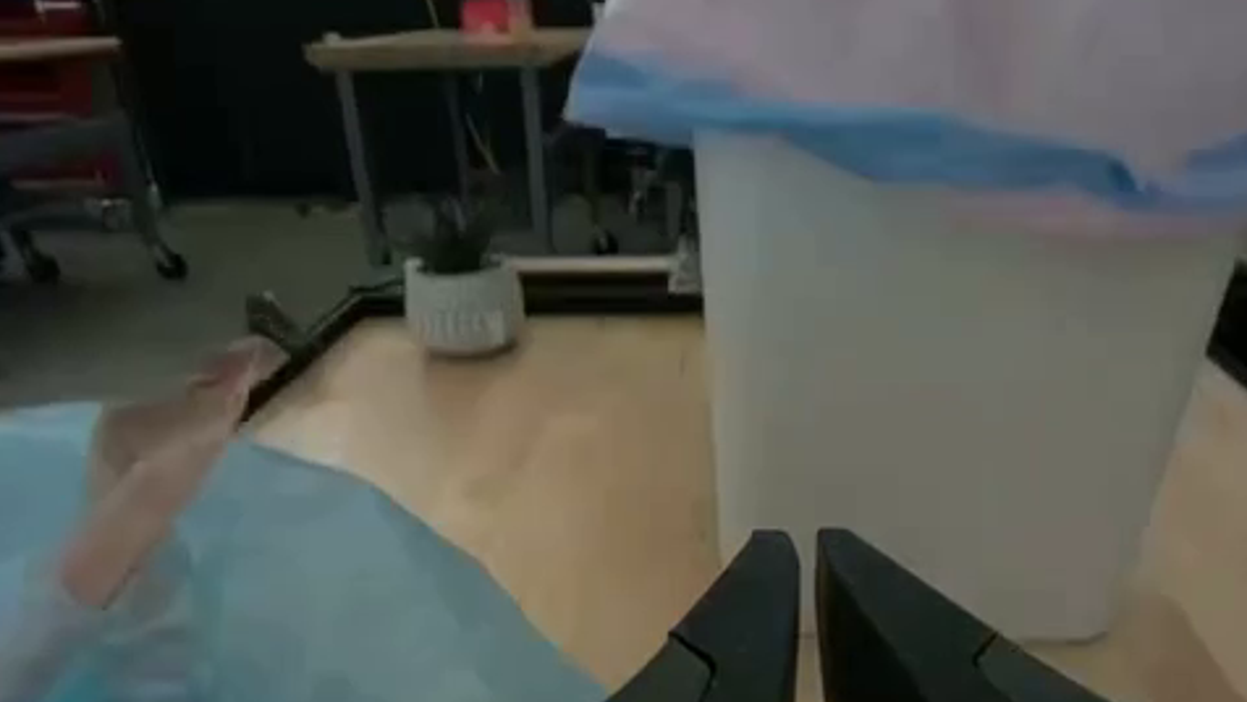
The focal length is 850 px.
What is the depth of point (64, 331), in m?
2.960
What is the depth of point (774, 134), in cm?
26.9
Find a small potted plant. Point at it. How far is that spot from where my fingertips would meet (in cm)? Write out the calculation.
Where the fingertips would meet: at (815, 566), depth ~ 11.0 cm
Small potted plant: at (459, 284), depth ~ 66.7 cm
Forward = object depth - fingertip depth = 66.7 - 11.0 = 55.7 cm
Right of the fingertips ~ -22.8 cm
Down from the fingertips ~ -12.5 cm
Total distance = sqrt(forward**2 + right**2 + down**2) = sqrt(55.7**2 + (-22.8)**2 + (-12.5)**2) = 61.5 cm
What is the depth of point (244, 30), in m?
3.952
